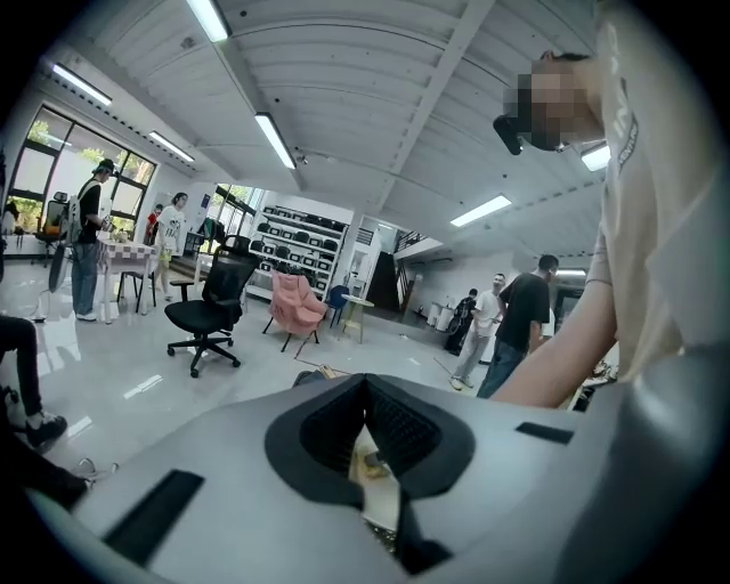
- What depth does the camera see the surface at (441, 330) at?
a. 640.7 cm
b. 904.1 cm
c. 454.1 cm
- c
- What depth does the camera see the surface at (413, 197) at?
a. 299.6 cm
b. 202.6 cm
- a
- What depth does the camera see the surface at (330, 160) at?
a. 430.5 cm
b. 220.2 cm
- b
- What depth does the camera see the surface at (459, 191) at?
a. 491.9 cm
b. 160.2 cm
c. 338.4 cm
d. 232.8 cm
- d
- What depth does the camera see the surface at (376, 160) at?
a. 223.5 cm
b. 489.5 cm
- a
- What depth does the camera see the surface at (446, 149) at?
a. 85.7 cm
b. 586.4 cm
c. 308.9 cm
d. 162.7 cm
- d
